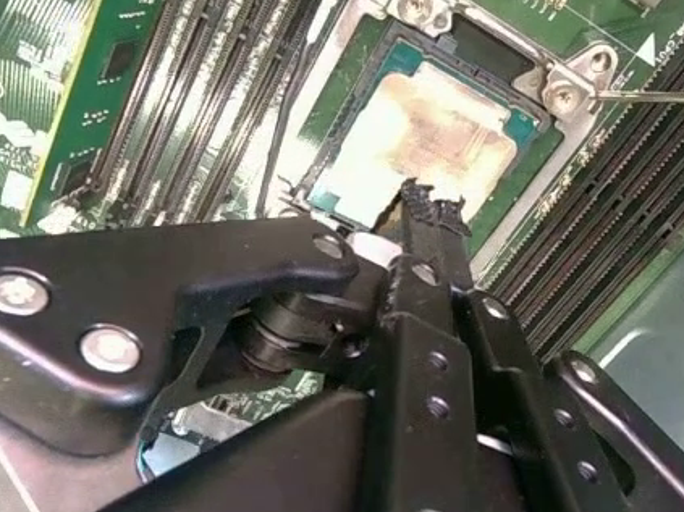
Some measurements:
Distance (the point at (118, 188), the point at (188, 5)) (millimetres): 56
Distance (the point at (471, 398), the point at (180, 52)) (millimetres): 124
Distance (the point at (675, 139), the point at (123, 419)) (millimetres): 168
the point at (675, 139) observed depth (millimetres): 177
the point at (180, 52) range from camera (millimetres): 169
